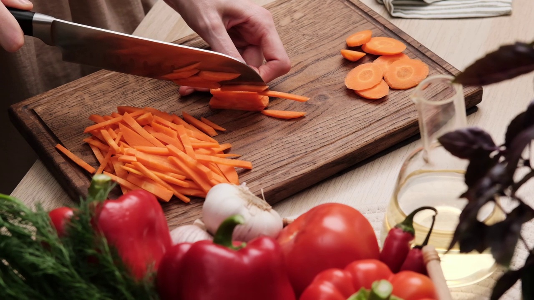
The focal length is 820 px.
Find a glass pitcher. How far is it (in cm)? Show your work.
Position in the image: (438, 182)
Endpoints: (427, 78), (451, 286)
Size in the image = sqrt((451 - 427)**2 + (286 - 78)**2) = 209 px
True size ~ 15.9 cm
Depth = focal length * true size / size in the image = 820 * 15.9 / 209 = 62.4 cm
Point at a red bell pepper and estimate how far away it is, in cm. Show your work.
Position in the image: (224, 269)
Endpoints: (158, 270), (284, 268)
Size in the image = sqrt((284 - 158)**2 + (270 - 268)**2) = 126 px
True size ~ 8.1 cm
Depth = focal length * true size / size in the image = 820 * 8.1 / 126 = 52.7 cm
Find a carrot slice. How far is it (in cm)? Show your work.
Position in the image: (225, 161)
Endpoints: (196, 156), (251, 165)
Size in the image = sqrt((251 - 196)**2 + (165 - 156)**2) = 56 px
True size ~ 5.2 cm
Depth = focal length * true size / size in the image = 820 * 5.2 / 56 = 76.1 cm
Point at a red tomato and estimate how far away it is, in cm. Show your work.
Position in the image: (326, 242)
Endpoints: (285, 258), (369, 223)
Size in the image = sqrt((369 - 285)**2 + (258 - 223)**2) = 91 px
True size ~ 6.4 cm
Depth = focal length * true size / size in the image = 820 * 6.4 / 91 = 57.7 cm
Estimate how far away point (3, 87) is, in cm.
105.4
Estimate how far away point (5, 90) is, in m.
1.058
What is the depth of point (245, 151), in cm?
80.0
